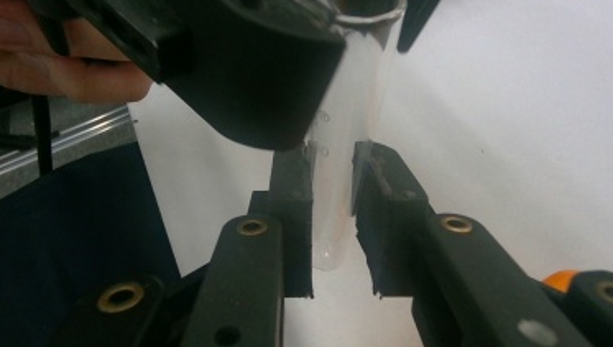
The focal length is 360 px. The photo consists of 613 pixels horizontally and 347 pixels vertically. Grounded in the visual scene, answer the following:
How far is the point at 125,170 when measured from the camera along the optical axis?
1.053 ft

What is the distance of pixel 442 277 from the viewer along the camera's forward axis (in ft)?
0.208

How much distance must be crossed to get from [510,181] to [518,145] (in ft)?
0.102

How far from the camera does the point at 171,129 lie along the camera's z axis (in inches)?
11.10

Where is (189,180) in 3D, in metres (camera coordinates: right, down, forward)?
(-0.083, 0.005, 0.253)

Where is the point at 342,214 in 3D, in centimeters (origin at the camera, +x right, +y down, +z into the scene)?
(1.0, 1.1, 9.5)

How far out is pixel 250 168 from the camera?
0.253 meters

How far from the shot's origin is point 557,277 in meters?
0.149

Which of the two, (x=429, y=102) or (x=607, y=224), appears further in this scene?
(x=429, y=102)

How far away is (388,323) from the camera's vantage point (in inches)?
7.39

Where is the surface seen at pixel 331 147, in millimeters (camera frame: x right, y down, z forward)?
(6, -6, 80)

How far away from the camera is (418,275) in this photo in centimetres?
7.8

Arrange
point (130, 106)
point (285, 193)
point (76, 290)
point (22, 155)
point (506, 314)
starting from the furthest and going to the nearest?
point (22, 155) > point (130, 106) > point (76, 290) > point (285, 193) > point (506, 314)

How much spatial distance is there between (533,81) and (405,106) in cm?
10.0

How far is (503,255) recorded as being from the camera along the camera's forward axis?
0.208ft

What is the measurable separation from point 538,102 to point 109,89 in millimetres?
275

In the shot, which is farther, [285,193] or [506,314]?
[285,193]

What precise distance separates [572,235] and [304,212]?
20.1cm

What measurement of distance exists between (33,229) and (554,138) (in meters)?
0.398

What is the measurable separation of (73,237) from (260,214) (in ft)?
0.908

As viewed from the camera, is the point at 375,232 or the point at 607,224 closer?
the point at 375,232

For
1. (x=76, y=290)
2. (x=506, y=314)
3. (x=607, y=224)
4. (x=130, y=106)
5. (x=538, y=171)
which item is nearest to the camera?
(x=506, y=314)

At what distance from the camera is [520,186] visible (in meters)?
0.224
